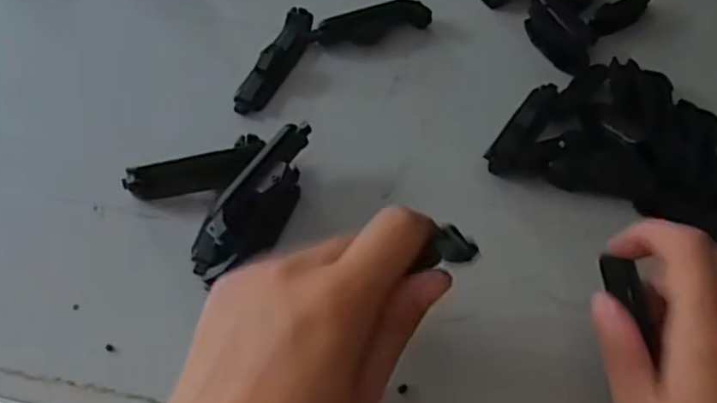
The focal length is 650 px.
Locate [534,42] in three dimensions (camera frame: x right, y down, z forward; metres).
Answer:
(0.109, -0.099, 0.398)

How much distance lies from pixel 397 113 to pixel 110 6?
0.631ft

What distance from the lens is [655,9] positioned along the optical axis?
0.415m

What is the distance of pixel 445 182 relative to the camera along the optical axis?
0.352 m

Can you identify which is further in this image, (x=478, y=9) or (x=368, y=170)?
(x=478, y=9)

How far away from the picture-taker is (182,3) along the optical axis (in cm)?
41.1

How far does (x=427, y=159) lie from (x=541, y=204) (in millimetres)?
66

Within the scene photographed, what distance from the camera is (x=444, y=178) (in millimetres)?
353

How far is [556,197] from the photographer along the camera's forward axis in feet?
1.134

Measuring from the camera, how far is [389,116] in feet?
1.218

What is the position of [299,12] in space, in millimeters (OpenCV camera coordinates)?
(-35, -113, 387)

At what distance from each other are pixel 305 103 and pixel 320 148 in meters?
0.032

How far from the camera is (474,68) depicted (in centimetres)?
38.9

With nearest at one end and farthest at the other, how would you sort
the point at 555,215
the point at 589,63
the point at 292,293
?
the point at 292,293, the point at 555,215, the point at 589,63

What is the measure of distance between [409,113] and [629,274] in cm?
14.8

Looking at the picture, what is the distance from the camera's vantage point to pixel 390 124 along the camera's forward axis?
0.369 m

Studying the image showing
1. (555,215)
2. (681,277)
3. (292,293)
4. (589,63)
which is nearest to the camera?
(292,293)

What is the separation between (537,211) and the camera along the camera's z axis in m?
0.344

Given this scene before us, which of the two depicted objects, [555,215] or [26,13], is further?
[26,13]

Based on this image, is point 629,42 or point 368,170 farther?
point 629,42

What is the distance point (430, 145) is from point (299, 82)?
85 mm

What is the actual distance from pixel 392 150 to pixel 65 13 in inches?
8.64

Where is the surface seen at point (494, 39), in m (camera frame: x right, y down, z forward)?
(0.084, -0.100, 0.399)
